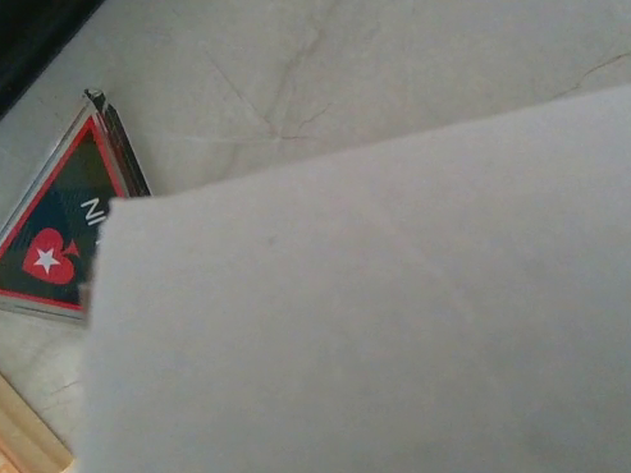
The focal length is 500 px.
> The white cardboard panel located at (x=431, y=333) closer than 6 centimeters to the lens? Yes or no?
no
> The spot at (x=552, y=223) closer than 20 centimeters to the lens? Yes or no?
yes
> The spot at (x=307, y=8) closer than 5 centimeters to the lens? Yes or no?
no
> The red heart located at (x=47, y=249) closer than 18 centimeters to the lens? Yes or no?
yes
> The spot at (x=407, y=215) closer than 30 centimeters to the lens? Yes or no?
yes
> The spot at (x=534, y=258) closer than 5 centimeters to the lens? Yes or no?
no
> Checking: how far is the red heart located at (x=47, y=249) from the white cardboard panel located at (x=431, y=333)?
About 10.0 centimeters, straight-line.
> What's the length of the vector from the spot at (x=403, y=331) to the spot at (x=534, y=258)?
About 3.6 centimeters.
